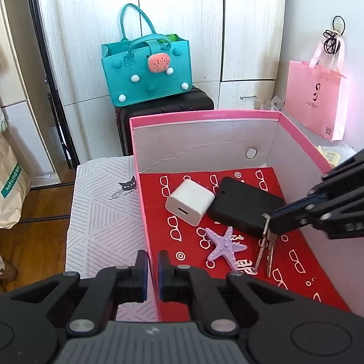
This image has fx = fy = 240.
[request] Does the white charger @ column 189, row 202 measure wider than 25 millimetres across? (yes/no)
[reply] yes
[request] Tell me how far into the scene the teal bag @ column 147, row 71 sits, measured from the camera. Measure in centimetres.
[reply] 70.6 centimetres
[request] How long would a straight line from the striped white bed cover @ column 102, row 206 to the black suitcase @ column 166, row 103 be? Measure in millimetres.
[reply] 614 millimetres
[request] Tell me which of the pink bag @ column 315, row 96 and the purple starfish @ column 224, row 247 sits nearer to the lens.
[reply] the purple starfish
